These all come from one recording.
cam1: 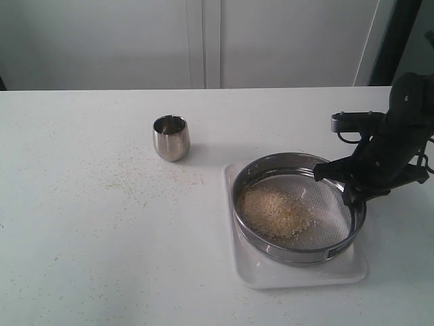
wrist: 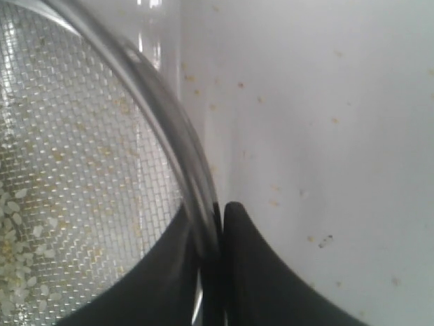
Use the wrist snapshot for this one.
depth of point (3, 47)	0.128 m
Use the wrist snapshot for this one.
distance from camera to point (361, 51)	0.131 m
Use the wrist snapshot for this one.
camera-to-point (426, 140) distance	0.136 m
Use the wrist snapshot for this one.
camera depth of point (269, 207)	0.145 m
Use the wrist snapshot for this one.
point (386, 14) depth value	0.128 m
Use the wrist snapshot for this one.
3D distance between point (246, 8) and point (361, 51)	0.047 m
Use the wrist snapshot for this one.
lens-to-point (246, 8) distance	0.130 m
